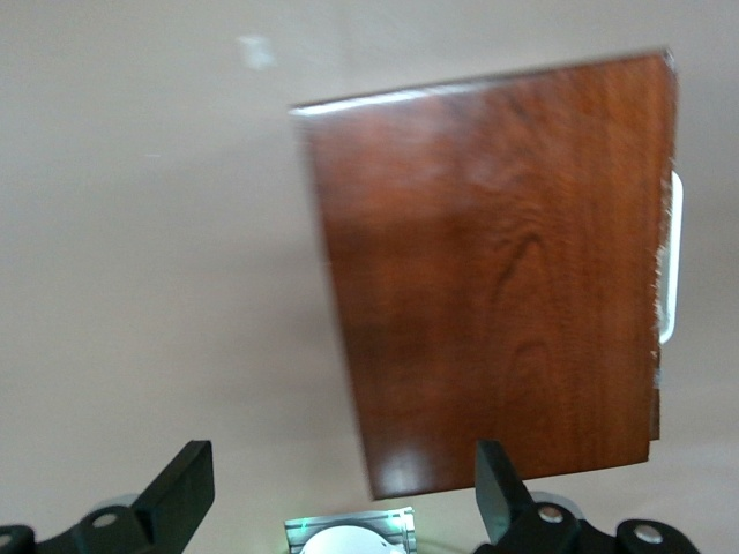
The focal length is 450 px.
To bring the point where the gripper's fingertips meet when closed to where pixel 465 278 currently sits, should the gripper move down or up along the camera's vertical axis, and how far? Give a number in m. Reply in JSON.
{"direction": "up", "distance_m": 0.065}

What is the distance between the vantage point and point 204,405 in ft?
1.999

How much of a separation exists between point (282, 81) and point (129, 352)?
39.3cm

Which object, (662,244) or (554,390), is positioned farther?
(554,390)

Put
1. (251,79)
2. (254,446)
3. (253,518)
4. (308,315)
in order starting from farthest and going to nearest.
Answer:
(253,518) → (254,446) → (308,315) → (251,79)

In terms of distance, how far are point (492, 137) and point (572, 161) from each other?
0.061 metres

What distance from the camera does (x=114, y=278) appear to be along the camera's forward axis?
55.2 cm

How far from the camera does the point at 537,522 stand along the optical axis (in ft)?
0.332

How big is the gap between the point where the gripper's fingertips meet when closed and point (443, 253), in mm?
201

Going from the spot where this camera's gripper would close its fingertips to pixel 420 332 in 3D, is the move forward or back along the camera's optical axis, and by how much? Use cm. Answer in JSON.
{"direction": "forward", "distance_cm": 19.1}

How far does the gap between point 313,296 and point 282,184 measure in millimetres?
142

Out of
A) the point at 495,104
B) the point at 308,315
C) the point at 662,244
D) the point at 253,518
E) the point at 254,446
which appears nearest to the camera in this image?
the point at 495,104

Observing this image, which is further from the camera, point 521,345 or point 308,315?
point 308,315

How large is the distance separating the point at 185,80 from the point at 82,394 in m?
0.433

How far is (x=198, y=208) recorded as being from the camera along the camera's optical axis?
20.76 inches

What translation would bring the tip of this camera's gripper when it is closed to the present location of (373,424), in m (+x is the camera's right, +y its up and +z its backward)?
(0.011, -0.059, -0.218)

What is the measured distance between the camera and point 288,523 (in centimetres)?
67.7

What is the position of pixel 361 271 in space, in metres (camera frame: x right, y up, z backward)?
(-0.008, 0.008, -0.339)

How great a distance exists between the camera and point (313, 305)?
56.9 centimetres

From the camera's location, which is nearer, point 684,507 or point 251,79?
point 251,79

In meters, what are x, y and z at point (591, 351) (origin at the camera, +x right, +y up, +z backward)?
(0.179, -0.057, -0.364)

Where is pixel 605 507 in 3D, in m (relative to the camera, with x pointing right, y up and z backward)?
(0.357, -0.347, -0.682)

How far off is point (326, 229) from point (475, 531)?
0.592 metres

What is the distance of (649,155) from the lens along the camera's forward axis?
1.038ft

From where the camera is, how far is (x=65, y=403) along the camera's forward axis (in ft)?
1.982

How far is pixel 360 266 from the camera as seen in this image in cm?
33.8

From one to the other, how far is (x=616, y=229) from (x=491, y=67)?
255 mm
